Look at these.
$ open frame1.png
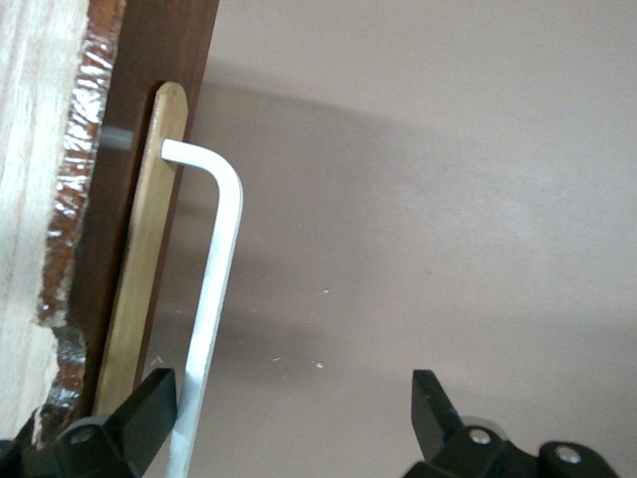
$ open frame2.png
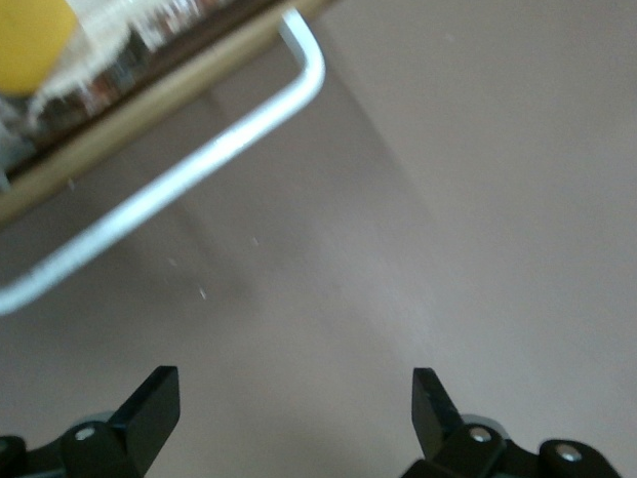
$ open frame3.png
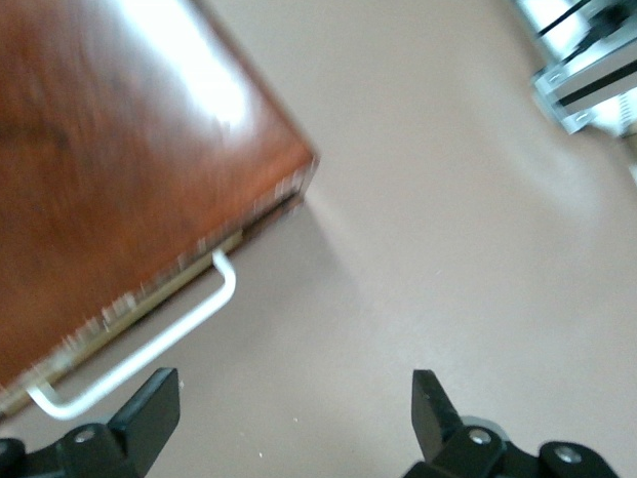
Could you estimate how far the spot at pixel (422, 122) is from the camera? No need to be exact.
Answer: 466 millimetres
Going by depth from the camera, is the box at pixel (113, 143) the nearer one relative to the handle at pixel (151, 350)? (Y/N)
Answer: Y
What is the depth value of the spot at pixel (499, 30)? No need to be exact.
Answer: 475 millimetres
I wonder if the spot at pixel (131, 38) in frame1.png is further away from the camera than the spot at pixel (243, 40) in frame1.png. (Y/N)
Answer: N
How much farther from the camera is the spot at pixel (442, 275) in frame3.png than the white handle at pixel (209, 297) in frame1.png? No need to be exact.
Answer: 325 millimetres
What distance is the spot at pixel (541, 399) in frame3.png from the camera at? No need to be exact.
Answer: 480 millimetres
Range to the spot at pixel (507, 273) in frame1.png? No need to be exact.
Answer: 293 millimetres
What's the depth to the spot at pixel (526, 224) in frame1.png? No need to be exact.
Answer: 291 millimetres
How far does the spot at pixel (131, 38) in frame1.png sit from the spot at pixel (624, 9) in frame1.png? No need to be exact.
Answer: 342 millimetres
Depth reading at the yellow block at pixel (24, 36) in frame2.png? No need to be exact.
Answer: 145 millimetres
